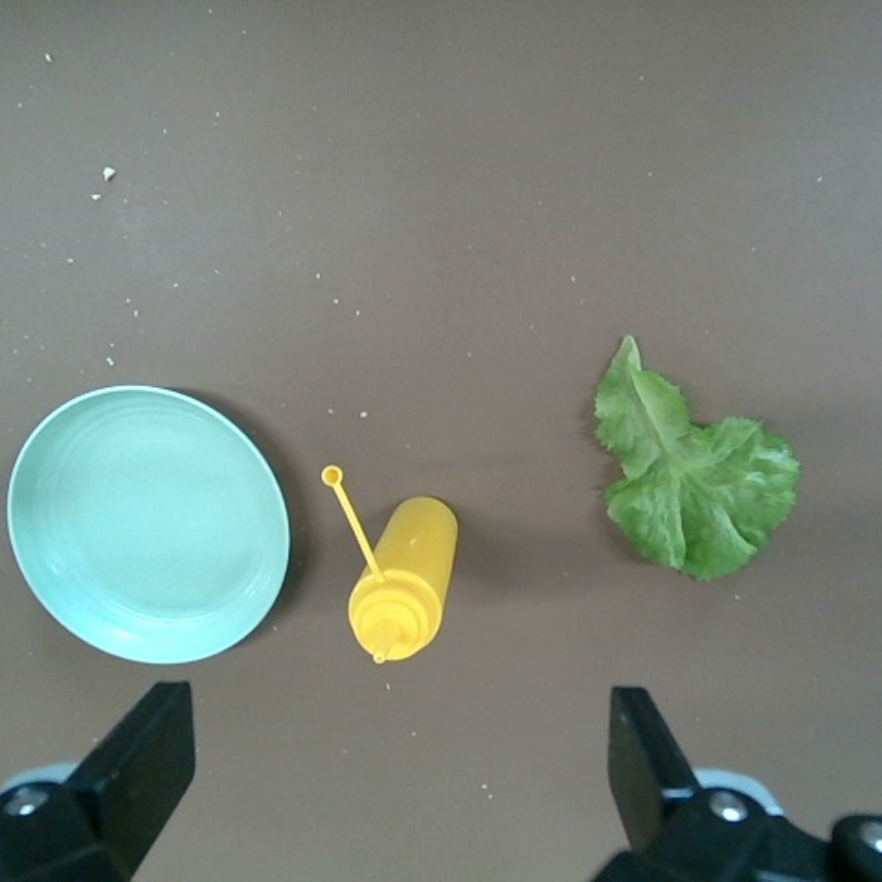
Q1. Hey, can you tell whether the mint green plate at column 149, row 537 is left or right of the gripper in this picture?
Options: left | right
A1. left

Q2. If you use the yellow squeeze bottle as a reference, is the mint green plate at column 149, row 537 on the left or the right in the photo?
Options: right | left
A2. left

Q3. which direction does the green lettuce leaf need to be dragged to reach the mint green plate at column 149, row 537, right or left?
Options: left | right
A3. left

Q4. Would a robot that picked up the yellow squeeze bottle and carried it to the mint green plate at column 149, row 537 need to move it farther from the camera or closer to the camera?
Options: closer | farther
A4. farther

